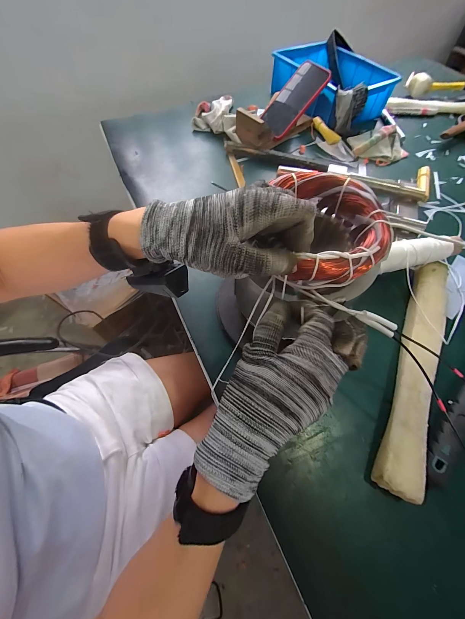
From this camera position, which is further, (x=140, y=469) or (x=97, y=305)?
(x=97, y=305)

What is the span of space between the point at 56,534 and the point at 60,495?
3.5 cm

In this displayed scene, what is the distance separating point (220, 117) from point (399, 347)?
613 mm

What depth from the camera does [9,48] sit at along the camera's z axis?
1.075 metres

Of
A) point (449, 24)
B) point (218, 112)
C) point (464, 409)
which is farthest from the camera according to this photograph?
point (449, 24)

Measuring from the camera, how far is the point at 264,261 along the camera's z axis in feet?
0.611

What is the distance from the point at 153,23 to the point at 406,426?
1498 mm

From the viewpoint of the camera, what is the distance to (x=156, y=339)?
1.123m

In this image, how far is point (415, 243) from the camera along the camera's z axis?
0.373m

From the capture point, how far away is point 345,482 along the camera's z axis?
275 mm

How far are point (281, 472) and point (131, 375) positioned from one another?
0.337 m

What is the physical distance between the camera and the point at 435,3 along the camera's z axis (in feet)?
3.883

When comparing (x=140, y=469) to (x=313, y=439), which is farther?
(x=140, y=469)

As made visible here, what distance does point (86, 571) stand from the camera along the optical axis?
0.980 feet

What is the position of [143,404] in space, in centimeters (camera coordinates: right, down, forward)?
(-16.6, 17.9, 45.7)

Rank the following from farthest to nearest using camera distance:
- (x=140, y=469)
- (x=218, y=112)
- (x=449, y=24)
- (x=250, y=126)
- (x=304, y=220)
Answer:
(x=449, y=24) > (x=218, y=112) > (x=250, y=126) > (x=140, y=469) > (x=304, y=220)

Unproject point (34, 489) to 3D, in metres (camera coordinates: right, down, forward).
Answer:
(-0.213, 0.193, 0.262)

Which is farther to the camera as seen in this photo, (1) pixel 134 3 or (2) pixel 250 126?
(1) pixel 134 3

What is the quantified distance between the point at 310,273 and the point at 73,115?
1.613 m

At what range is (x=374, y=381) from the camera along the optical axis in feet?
1.034

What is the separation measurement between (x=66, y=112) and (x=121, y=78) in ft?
1.186

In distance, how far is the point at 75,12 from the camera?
0.924 metres

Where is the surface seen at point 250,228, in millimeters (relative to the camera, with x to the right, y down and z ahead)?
(14, -60, 181)
